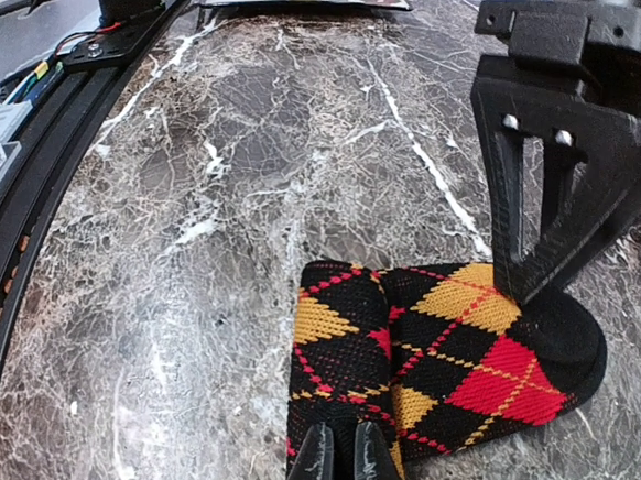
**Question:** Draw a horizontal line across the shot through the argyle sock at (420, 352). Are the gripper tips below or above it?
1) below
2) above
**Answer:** 1) below

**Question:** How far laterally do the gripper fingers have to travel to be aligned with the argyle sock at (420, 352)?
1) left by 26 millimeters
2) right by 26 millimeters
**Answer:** 2) right by 26 millimeters

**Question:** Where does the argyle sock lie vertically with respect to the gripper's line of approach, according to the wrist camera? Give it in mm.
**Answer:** up by 1 millimeter

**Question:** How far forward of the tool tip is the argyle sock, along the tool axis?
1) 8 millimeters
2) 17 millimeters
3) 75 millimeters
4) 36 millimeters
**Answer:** 4) 36 millimeters

